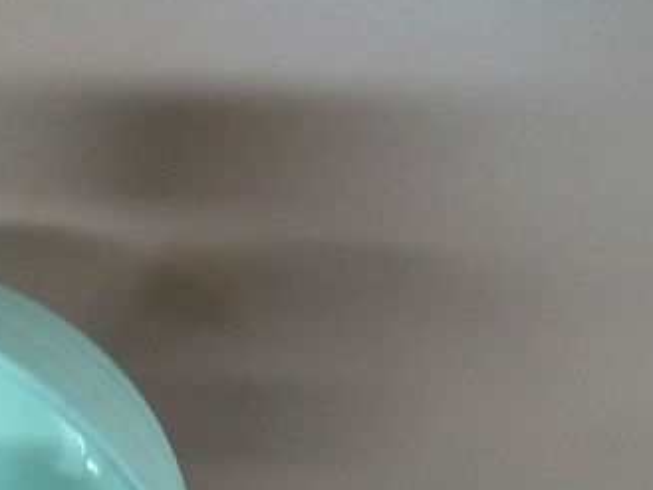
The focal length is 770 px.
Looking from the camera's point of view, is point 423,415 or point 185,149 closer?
point 185,149

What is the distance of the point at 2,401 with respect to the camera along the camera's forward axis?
0.18 m

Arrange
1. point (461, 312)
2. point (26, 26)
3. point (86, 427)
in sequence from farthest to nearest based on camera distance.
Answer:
point (461, 312)
point (26, 26)
point (86, 427)

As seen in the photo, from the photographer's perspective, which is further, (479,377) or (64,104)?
(479,377)

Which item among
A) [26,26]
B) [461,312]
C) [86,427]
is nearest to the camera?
[86,427]

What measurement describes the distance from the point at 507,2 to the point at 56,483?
0.570 ft

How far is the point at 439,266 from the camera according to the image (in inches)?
9.28

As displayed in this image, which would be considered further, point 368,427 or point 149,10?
point 368,427

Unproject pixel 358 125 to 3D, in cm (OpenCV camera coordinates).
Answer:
(0.8, -3.3, 22.4)

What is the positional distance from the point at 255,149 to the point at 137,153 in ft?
0.11

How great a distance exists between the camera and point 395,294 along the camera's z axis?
0.24 meters

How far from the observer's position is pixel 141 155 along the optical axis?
224 millimetres

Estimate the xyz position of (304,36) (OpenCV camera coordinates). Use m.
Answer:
(-0.007, -0.057, 0.217)

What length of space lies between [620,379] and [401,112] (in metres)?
0.11

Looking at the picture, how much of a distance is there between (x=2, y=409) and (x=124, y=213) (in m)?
0.07

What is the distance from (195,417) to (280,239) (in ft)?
0.22

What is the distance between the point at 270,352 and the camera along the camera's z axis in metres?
0.24

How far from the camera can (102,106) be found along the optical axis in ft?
0.72

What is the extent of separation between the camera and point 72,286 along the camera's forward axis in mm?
234

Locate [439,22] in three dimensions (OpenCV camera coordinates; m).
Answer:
(0.030, -0.060, 0.217)

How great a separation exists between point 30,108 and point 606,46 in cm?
16.1

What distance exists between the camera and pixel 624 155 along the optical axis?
0.23m

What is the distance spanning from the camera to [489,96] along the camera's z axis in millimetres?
223
